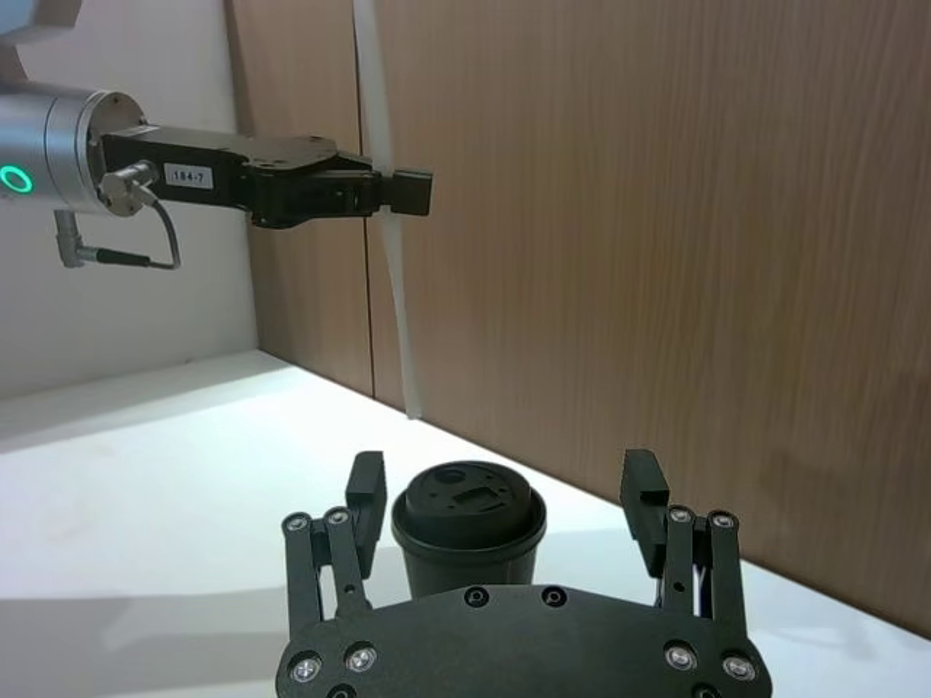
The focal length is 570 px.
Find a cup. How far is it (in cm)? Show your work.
Location: (469, 525)
Edge pixels: (394, 534), (545, 515)
Size in the image = √((545 − 394)² + (534 − 515)²) = 152 px
True size ≈ 8.3 cm
Distance from the camera = focal length × true size ÷ size in the image = 570 × 8.3 ÷ 152 = 31.1 cm
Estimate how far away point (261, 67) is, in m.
0.811
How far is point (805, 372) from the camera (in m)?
0.377
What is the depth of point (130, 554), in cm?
45.3
